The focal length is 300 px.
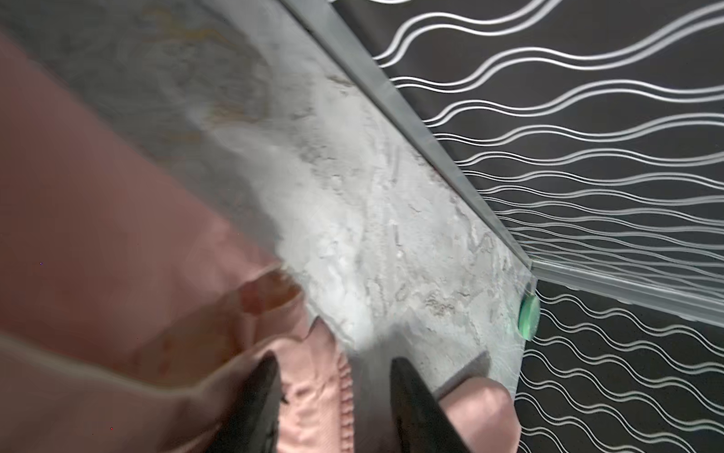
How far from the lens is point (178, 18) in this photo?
97 millimetres

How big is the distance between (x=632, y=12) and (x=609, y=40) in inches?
0.64

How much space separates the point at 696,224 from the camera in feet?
1.085

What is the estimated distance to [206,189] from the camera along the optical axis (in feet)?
0.372

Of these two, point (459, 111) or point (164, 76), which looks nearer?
point (164, 76)

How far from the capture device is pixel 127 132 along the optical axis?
0.298 feet

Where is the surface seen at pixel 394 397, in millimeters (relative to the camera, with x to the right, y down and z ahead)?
(9, 48, 97)

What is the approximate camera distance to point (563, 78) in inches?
7.57

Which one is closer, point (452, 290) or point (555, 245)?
point (452, 290)

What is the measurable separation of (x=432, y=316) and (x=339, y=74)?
8.40 inches

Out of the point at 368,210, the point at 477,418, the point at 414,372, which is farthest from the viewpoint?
the point at 477,418

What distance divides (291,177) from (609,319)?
732 mm

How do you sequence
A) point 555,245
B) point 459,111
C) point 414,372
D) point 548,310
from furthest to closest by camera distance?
point 548,310 > point 555,245 > point 459,111 > point 414,372

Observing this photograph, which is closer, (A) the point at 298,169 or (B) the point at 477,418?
(A) the point at 298,169

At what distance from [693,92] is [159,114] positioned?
273 millimetres

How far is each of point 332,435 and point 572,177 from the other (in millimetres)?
303

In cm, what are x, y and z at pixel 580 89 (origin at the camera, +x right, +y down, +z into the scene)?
(13.8, -8.2, 19.7)

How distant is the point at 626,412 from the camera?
1.952ft

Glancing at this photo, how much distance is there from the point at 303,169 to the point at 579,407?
2.395 feet

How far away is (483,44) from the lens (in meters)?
0.181

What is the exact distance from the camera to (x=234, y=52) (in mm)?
114

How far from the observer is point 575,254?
547 mm

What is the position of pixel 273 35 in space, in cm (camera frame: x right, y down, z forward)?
(-4.0, -8.0, 12.7)
